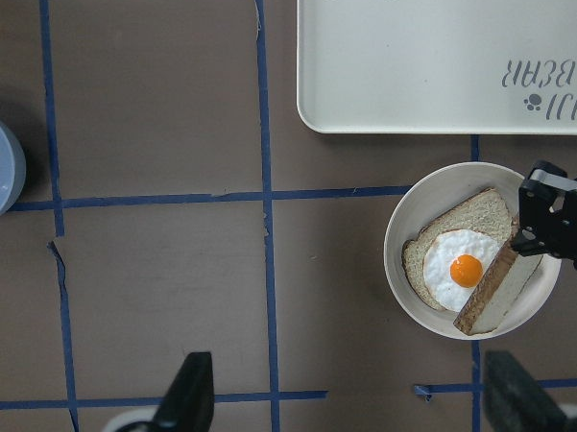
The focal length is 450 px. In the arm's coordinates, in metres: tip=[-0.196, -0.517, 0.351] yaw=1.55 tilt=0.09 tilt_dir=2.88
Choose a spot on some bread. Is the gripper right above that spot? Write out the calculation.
Bread: at (509, 273)
Where the gripper would land: (317, 246)
Error right in the picture: about 0.168 m
Error up in the picture: about -0.014 m
Picture right, in the arm's axes = (cos(yaw), sin(yaw)) = (cos(1.55), sin(1.55)) = (0.021, 1.000)
Picture up, in the arm's axes = (-sin(yaw), cos(yaw)) = (-1.000, 0.021)
Move = error right * picture right + error up * picture up = 0.168 * (0.021, 1.000) + (-0.014) * (-1.000, 0.021) = (0.018, 0.168) m
Goal = tip + move = (-0.196, -0.517) + (0.018, 0.168) = (-0.178, -0.349) m
Distance to move = sqrt(0.018^2 + 0.168^2) = 0.169 m
Lined up (within 0.02 m)? 0.169 >= 0.02, so no
